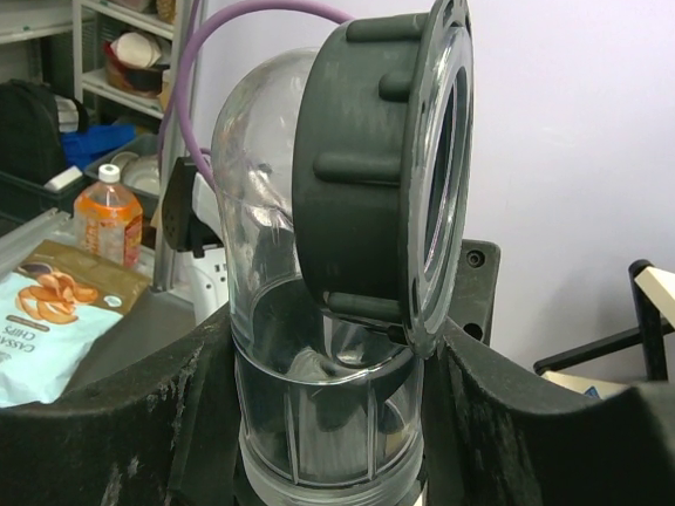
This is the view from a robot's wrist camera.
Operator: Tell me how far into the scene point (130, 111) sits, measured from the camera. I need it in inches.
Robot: 96.4 inches
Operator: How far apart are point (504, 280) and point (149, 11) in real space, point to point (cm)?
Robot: 207.0 centimeters
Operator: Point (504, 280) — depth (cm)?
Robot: 70.0 centimeters
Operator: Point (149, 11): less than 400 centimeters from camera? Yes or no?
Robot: yes
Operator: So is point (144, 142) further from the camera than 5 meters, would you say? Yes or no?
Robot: no
